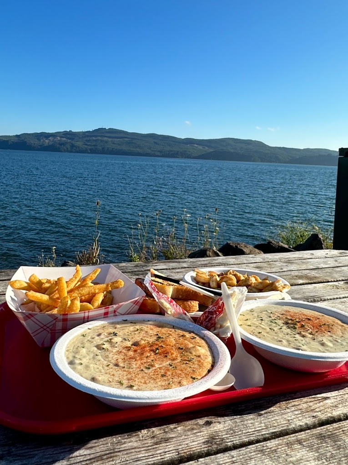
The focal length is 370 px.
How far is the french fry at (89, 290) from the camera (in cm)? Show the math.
Endpoints: (68, 294), (110, 286)
Real size ≈ 5.2 cm
Size in the image = √((110 − 68)² + (294 − 286)²) = 43 px
Distance = focal length × real size / size in the image = 370 × 5.2 / 43 = 44.7 cm
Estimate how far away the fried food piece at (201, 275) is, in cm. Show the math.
Endpoints: (194, 276), (210, 276)
Real size ≈ 2.3 cm
Size in the image = 210 − 194 = 16 px
Distance = focal length × real size / size in the image = 370 × 2.3 / 16 = 53.2 cm
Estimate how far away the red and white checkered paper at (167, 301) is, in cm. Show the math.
Endpoints: (147, 273), (193, 322)
Real size ≈ 7.6 cm
Size in the image = √((193 − 147)² + (322 − 273)²) = 67 px
Distance = focal length × real size / size in the image = 370 × 7.6 / 67 = 42.0 cm
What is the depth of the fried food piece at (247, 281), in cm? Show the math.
Endpoints: (238, 281), (255, 281)
Real size ≈ 2.4 cm
Size in the image = 255 − 238 = 17 px
Distance = focal length × real size / size in the image = 370 × 2.4 / 17 = 52.2 cm
